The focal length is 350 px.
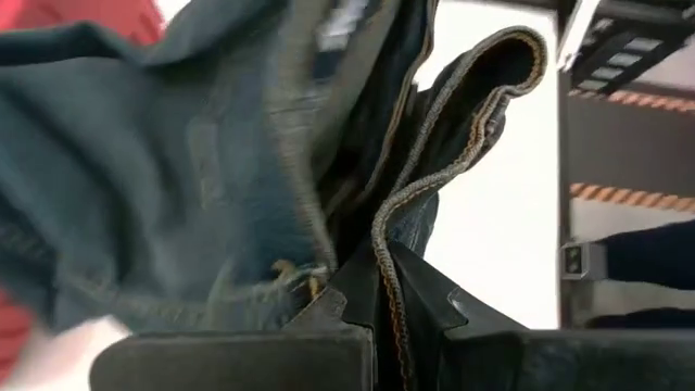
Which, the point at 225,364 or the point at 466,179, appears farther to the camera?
the point at 466,179

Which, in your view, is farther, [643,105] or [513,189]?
[643,105]

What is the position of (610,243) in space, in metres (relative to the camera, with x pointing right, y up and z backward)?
(0.344, -0.060, -0.460)

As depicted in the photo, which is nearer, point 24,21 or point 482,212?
point 24,21

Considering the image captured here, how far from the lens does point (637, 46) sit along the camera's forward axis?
638mm

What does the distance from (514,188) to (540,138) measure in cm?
9.8

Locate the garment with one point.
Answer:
[382,276]

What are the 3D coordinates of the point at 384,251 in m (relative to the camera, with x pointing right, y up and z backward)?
(0.009, -0.015, -0.097)

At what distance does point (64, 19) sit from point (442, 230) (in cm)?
47.8

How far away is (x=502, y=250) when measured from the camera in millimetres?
488

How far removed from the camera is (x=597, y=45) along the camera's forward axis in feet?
2.146

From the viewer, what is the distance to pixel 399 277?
0.086m

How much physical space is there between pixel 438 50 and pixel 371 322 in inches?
23.17

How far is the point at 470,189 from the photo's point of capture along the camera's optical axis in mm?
510

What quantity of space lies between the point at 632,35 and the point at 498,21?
0.825 ft

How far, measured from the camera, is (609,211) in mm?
1409

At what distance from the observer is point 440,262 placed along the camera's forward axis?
47.7 cm

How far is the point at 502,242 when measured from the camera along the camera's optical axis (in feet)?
1.610
